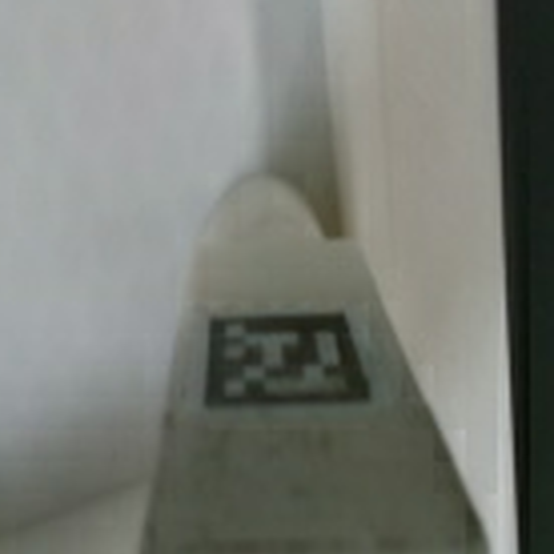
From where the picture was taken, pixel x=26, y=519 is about 149 mm away.
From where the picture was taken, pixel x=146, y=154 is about 139 mm away.
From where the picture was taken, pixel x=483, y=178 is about 119 mm away.
